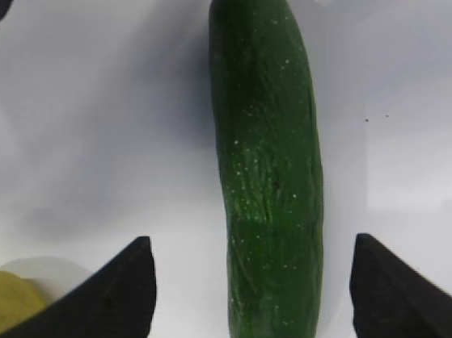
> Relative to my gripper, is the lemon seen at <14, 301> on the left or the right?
Left
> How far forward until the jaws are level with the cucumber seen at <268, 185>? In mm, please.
39 millimetres
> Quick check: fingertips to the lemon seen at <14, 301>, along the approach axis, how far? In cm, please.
3.7 centimetres
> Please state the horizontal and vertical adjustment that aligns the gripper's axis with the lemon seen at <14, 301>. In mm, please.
100 millimetres to the left and 45 millimetres down
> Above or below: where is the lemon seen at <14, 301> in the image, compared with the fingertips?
Below
